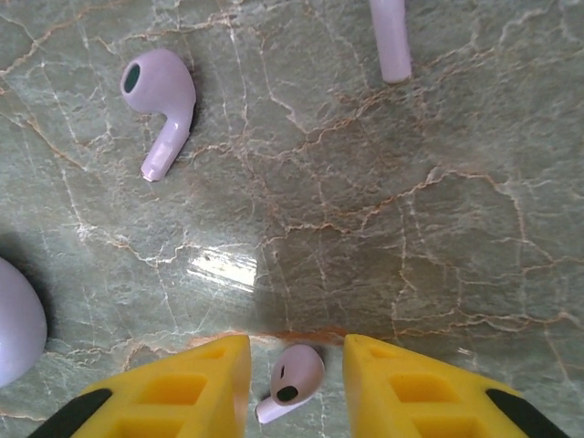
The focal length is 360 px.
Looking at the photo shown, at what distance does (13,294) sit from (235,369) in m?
0.09

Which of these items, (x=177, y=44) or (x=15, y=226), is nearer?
(x=177, y=44)

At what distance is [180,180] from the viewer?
0.10 m

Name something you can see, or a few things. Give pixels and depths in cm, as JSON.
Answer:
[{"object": "pale lilac earbud", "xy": [296, 374], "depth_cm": 8.8}]

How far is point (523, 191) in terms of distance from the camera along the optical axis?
0.08 m

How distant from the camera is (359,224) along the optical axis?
3.44 inches

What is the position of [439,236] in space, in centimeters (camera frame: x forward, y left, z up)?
(8.3, -3.4, -0.5)

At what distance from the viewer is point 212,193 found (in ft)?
0.32

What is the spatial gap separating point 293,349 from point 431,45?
0.263 ft

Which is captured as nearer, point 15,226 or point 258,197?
point 258,197

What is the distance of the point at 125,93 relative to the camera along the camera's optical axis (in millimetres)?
77

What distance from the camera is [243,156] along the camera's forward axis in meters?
0.09

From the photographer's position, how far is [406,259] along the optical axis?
0.09 metres

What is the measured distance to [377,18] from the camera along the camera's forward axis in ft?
0.22

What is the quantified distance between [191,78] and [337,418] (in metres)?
0.10

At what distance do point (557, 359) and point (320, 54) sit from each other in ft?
0.30

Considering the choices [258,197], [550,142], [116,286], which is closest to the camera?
[550,142]

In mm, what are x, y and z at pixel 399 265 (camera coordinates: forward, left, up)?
(88, -25, -12)
